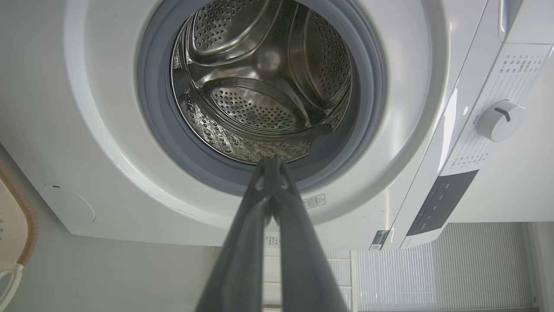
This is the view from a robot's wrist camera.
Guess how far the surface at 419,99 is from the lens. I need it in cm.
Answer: The surface at 419,99 sits about 28.0 centimetres away.
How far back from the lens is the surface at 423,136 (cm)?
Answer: It's 29.4 centimetres away.
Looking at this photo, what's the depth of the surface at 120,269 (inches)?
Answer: Roughly 26.0 inches from the viewpoint.
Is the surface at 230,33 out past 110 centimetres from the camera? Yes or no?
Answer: no
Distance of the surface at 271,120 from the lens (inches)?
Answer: Its depth is about 28.3 inches.
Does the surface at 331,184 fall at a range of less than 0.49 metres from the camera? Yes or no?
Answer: yes
